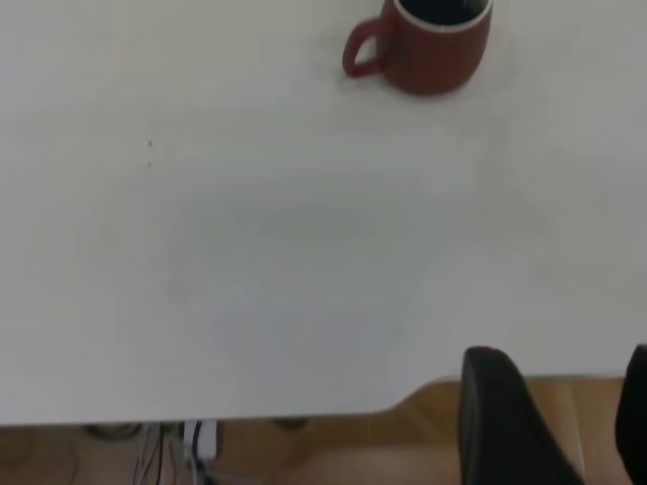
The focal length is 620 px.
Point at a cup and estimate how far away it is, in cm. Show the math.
Position in the image: (427, 45)
Endpoints: (345, 47), (485, 47)
Size in the image = 485 - 345 = 140 px
Actual size ~ 11.5 cm
Depth = focal length * actual size / size in the image = 620 * 11.5 / 140 = 50.9 cm
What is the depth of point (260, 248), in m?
0.494
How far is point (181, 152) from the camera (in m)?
0.523
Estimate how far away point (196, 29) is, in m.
0.567
